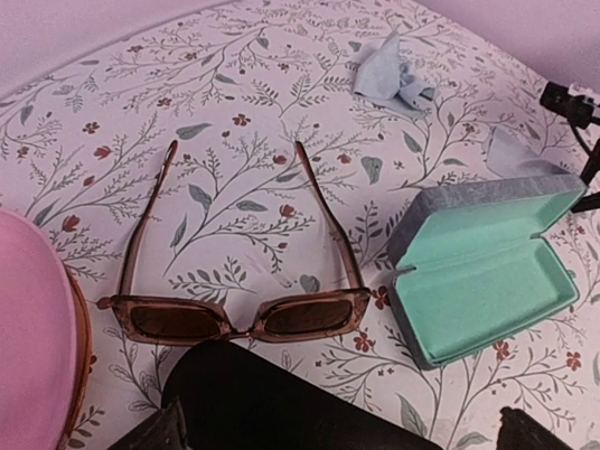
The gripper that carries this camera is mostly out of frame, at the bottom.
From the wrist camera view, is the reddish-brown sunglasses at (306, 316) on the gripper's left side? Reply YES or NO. YES.
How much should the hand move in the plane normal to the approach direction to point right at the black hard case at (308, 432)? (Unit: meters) Left 0.015 m, down 0.067 m.
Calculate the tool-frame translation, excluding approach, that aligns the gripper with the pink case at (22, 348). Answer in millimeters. Left 186 mm, down 41 mm.
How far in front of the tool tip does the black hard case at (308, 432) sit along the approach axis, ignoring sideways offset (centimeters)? 4.9 cm.
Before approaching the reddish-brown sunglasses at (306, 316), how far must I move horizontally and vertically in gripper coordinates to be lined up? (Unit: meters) Left 0.019 m, down 0.040 m.
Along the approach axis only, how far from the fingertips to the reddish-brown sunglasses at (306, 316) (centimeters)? 10.9 cm.
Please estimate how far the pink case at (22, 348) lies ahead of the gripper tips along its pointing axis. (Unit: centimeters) 5.9 cm.
